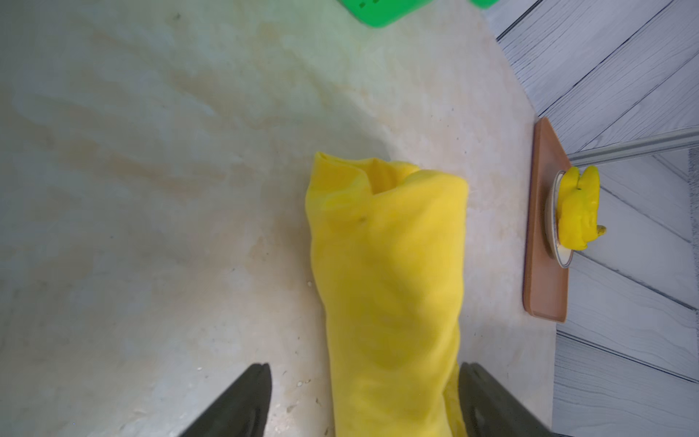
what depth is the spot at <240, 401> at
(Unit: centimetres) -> ~7.0 centimetres
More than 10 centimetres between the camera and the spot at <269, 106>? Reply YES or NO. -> YES
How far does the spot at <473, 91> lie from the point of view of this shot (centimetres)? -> ~34.2 centimetres
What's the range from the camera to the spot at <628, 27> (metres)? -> ~0.382 metres
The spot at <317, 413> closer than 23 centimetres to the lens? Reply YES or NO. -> YES
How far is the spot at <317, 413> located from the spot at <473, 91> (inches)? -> ~15.6 inches
